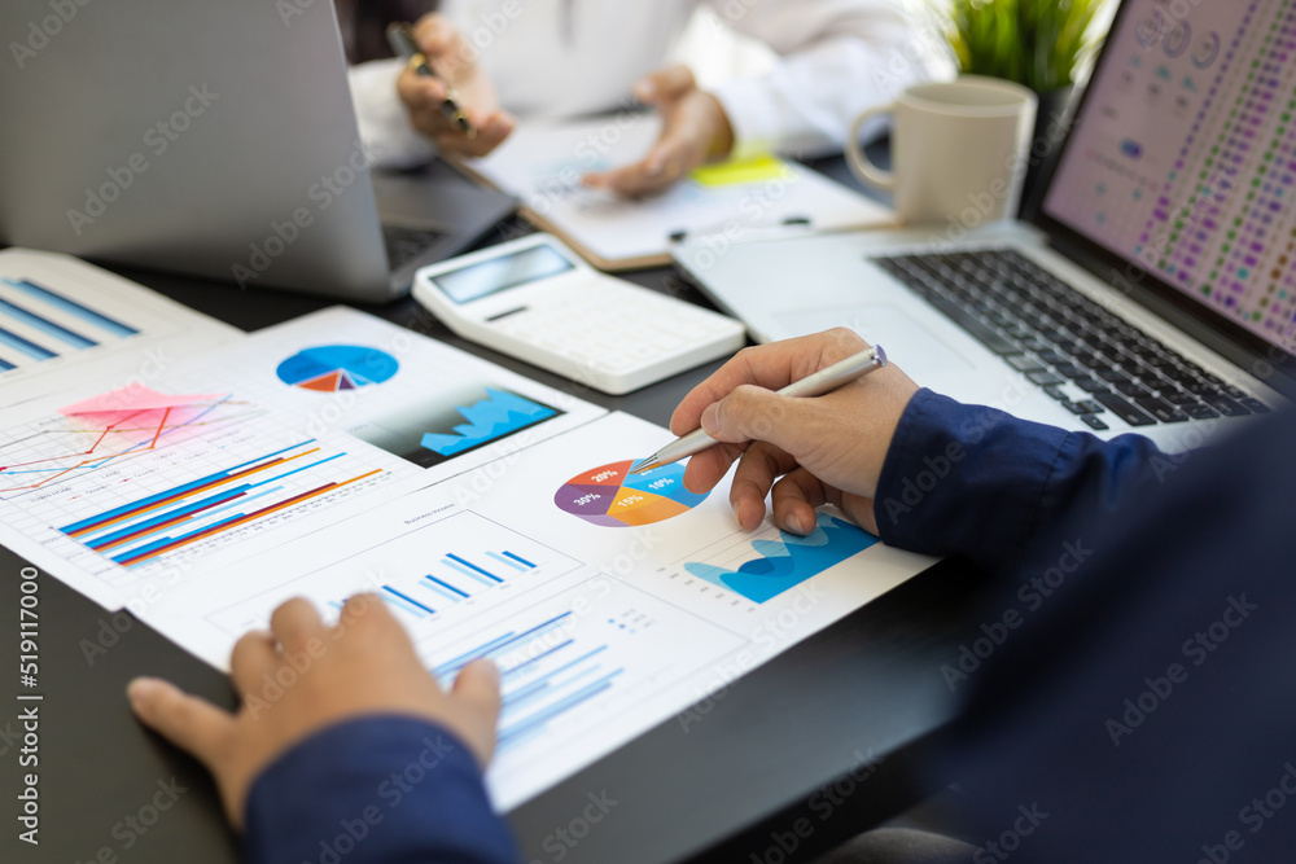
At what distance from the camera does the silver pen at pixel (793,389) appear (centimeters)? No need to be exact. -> 62 cm
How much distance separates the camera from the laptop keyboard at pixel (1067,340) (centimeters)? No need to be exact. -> 77 cm
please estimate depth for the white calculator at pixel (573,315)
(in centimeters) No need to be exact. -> 79 cm
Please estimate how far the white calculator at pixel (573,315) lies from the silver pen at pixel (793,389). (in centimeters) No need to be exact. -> 20 cm
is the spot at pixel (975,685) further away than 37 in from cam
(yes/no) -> No
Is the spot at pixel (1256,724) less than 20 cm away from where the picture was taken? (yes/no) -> No
